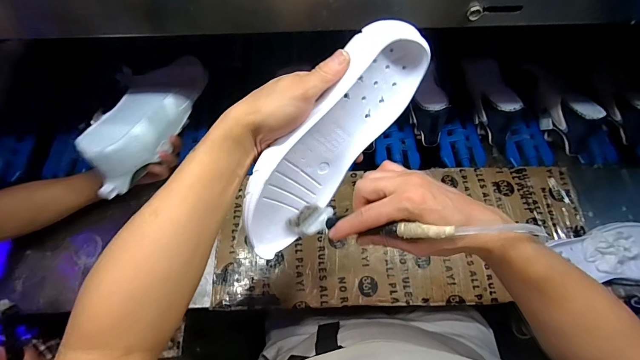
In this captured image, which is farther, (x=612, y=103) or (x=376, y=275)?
(x=612, y=103)

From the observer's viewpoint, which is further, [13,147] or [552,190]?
[13,147]

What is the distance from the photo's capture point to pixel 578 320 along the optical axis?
296mm

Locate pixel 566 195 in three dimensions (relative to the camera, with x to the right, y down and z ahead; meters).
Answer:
(0.463, 0.030, 0.619)

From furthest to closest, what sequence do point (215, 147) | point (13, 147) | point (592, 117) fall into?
1. point (13, 147)
2. point (592, 117)
3. point (215, 147)

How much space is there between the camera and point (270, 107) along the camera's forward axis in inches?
11.78

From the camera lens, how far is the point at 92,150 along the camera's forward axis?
0.464m

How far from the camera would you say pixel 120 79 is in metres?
0.640

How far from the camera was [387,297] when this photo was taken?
21.66 inches

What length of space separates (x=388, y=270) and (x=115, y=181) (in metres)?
0.460

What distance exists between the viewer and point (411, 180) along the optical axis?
308mm

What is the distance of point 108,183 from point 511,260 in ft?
1.757

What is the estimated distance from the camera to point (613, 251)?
1.790 ft

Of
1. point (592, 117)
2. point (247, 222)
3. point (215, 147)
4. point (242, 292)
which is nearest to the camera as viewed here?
point (215, 147)

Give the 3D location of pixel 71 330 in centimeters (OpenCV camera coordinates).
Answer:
(-19.7, 12.0, 26.1)

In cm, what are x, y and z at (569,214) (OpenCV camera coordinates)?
(46.0, 6.4, 60.6)

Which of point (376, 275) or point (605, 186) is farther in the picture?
point (605, 186)

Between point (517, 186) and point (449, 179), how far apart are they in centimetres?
13.1

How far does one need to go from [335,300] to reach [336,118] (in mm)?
334

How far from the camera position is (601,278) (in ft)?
1.787

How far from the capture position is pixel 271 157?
0.328 meters

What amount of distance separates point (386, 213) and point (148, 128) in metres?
0.407

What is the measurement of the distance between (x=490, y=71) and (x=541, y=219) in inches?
13.95
